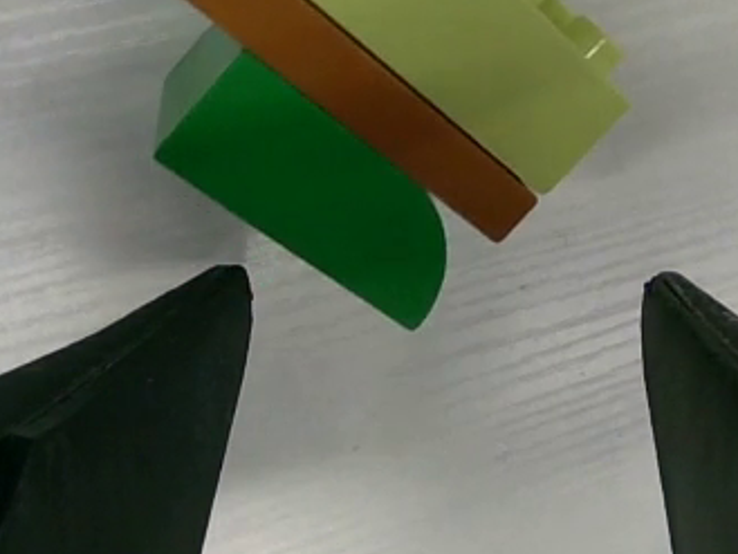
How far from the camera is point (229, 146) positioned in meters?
0.116

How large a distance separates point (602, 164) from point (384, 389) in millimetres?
62

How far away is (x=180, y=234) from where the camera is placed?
156 millimetres

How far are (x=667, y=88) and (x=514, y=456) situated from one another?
8.7 centimetres

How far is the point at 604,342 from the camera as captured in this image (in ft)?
0.605

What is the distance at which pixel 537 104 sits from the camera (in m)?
0.120

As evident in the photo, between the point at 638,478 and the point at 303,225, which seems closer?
the point at 303,225

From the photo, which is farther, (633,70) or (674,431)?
(633,70)

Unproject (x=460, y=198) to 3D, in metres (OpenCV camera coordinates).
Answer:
(0.013, -0.011, 0.125)

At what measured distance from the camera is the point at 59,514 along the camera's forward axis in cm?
8.9

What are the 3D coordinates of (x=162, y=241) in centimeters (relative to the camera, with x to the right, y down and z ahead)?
(-3.5, -0.7, 15.6)

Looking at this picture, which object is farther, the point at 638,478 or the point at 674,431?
the point at 638,478

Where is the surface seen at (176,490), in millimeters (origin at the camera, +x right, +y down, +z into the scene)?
(-25, 28, 122)

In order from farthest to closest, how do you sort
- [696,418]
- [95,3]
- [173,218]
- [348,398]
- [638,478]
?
1. [638,478]
2. [348,398]
3. [173,218]
4. [95,3]
5. [696,418]

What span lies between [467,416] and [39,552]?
11.4 cm

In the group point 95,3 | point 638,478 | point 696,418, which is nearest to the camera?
point 696,418

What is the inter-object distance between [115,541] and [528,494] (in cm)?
12.1

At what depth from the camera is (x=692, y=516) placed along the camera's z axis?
0.112 metres

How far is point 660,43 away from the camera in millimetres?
151

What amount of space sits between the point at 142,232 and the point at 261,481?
0.201 feet

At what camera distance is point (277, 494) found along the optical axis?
0.189m

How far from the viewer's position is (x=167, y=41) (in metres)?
0.138

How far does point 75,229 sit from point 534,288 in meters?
0.085
